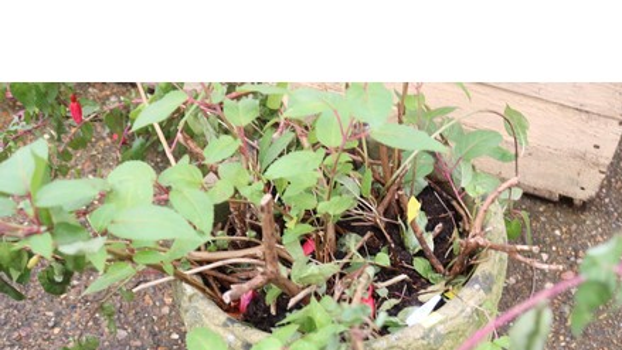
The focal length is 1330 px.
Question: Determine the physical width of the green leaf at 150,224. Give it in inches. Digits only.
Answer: 1.3

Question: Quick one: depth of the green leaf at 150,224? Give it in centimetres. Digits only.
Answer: 126.3

